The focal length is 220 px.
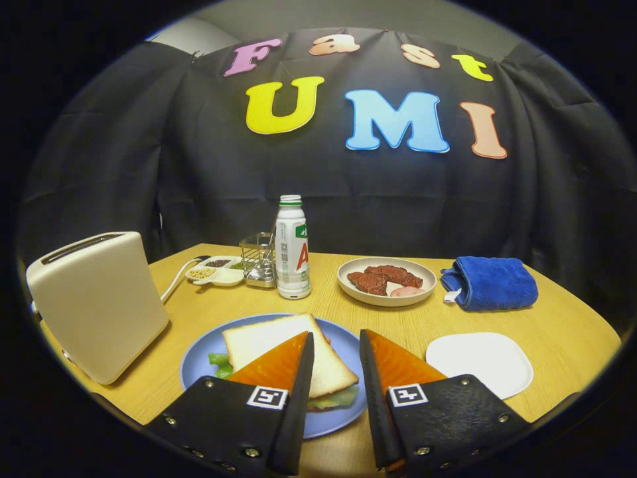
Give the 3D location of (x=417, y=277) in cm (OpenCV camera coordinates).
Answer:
(21.9, 9.7, 44.4)

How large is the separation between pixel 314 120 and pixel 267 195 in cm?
36.5

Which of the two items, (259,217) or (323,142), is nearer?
(323,142)

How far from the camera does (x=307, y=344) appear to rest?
12.2cm

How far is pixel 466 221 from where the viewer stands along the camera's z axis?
641mm

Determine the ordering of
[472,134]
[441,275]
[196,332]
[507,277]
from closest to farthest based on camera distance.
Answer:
1. [196,332]
2. [507,277]
3. [441,275]
4. [472,134]

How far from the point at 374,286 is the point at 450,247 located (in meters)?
0.462

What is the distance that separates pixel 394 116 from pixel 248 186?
605 mm

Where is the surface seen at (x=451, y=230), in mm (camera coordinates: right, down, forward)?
(463, -38, 659)

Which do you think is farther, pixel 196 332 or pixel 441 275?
pixel 441 275

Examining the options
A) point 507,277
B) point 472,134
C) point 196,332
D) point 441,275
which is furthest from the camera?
point 472,134

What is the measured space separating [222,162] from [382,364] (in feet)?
2.914

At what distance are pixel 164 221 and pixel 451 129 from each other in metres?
1.295

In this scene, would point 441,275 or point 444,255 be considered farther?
point 444,255

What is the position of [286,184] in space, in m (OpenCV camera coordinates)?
(-0.114, -0.220, 0.745)

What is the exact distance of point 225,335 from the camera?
170mm

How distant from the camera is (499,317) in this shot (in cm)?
25.4

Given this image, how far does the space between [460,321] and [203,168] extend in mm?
987

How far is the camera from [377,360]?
0.094 m

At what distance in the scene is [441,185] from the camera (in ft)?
2.084

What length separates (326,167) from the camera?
71.0 cm

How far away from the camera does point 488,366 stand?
15.1 centimetres

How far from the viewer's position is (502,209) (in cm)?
59.9
